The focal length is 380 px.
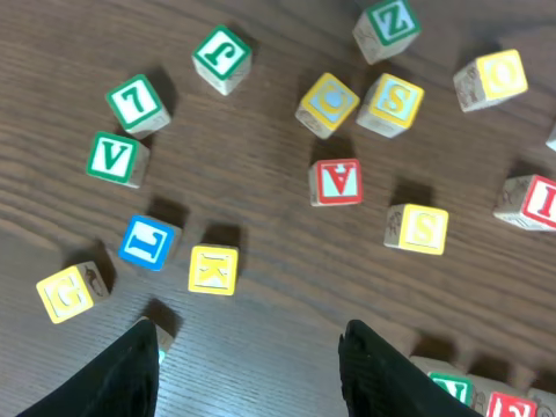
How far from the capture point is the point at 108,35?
0.276 metres

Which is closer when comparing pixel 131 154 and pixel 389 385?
pixel 389 385

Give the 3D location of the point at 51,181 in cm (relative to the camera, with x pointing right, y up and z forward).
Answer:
(-17.0, 2.0, 26.7)

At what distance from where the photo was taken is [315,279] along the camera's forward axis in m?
0.281

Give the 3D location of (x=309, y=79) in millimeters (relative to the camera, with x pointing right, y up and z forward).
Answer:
(23, 97, 287)

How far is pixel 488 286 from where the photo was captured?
291 millimetres

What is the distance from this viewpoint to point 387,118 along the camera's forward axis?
0.259 m

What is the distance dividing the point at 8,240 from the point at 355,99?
270 millimetres

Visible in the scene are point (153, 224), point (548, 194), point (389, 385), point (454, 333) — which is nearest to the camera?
point (389, 385)

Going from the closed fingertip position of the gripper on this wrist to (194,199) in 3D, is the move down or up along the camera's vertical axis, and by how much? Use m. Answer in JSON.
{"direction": "up", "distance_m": 0.040}

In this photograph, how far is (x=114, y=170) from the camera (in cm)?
24.2

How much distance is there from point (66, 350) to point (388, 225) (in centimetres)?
25.3

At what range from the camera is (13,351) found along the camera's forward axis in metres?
0.260

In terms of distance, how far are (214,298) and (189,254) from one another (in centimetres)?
3.7

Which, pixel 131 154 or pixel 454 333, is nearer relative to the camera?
pixel 131 154

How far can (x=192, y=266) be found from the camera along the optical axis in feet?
0.799

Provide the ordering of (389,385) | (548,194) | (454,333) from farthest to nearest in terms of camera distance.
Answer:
(454,333) → (548,194) → (389,385)

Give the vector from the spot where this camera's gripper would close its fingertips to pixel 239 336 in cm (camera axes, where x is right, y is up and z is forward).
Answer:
(-2.0, -6.0, 17.9)

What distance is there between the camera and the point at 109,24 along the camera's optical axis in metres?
0.276

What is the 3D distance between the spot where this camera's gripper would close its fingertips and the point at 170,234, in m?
0.162

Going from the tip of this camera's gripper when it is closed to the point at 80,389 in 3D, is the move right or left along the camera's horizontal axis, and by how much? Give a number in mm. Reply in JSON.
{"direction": "left", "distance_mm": 23}

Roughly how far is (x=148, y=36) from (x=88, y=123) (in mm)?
80

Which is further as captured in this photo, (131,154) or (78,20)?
(78,20)

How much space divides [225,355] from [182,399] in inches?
1.77

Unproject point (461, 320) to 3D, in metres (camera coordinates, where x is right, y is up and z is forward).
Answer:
(0.135, -0.082, 0.288)

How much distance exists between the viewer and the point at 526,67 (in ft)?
0.988

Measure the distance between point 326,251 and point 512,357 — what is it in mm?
158
